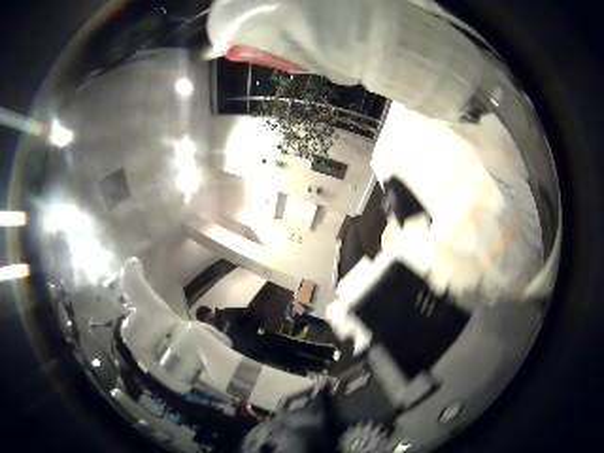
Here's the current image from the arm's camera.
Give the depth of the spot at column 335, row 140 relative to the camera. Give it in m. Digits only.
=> 2.63
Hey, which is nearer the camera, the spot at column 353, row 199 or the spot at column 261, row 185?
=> spot at column 353, row 199
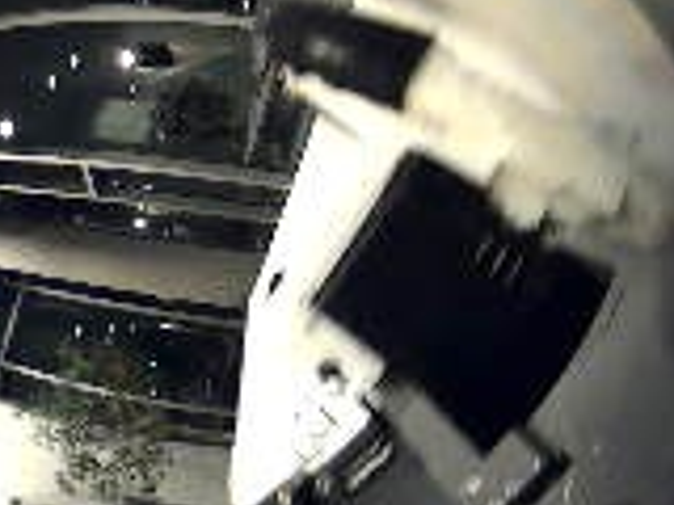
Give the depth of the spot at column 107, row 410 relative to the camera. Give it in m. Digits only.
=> 1.87
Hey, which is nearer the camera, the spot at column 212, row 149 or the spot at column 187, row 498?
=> spot at column 187, row 498
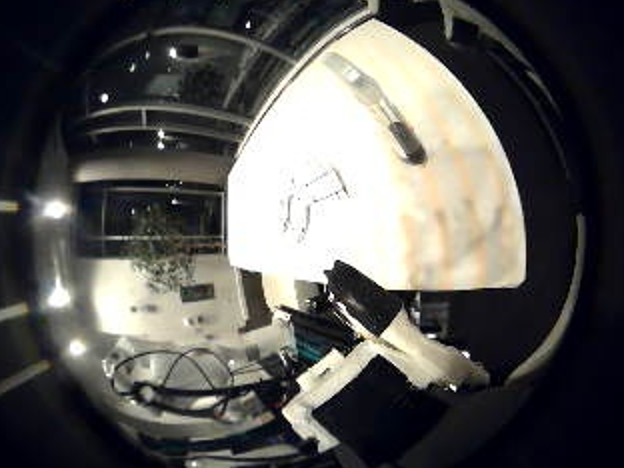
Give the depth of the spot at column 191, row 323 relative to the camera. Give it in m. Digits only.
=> 2.28
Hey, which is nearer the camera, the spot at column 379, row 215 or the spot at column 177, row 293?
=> spot at column 379, row 215
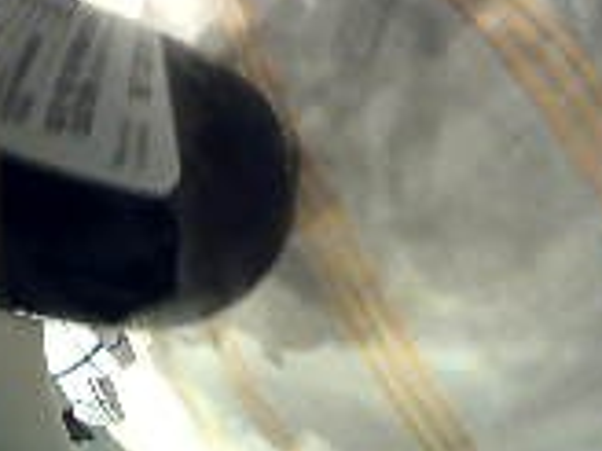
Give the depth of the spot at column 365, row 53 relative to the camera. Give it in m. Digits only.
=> 0.06
